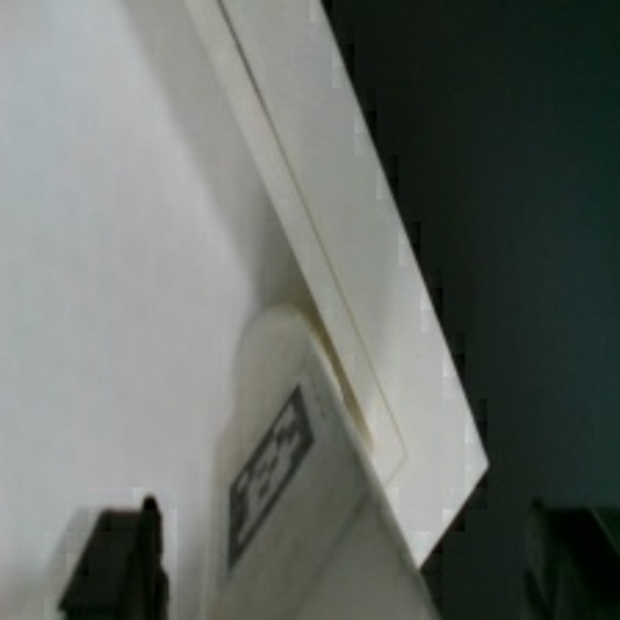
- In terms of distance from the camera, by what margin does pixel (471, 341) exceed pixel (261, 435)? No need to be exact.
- 66 millimetres
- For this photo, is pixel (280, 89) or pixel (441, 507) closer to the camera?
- pixel (280, 89)
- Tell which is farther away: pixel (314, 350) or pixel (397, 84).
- pixel (397, 84)
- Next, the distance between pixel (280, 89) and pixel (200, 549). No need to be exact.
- 91 millimetres
